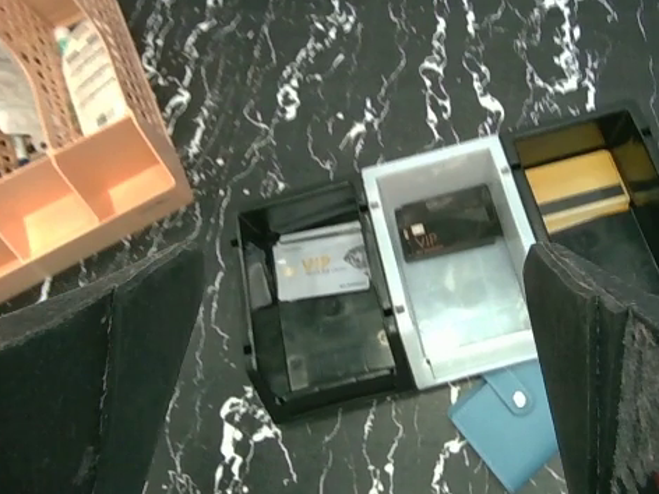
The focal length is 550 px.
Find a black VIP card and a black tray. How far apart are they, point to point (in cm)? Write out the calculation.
Black VIP card: pixel (453, 222), depth: about 51.6 cm
Black tray: pixel (651, 246), depth: about 48.4 cm
Gap in the image plane: about 17.4 cm
Depth gap = 51.6 - 48.4 = 3.2 cm
Straight-line distance = sqrt(gap in the image plane^2 + depth gap^2) = sqrt(17.4^2 + 3.2^2) = 17.7 cm
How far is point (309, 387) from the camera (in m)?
0.479
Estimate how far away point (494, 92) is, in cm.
57.3
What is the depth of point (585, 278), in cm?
11.0
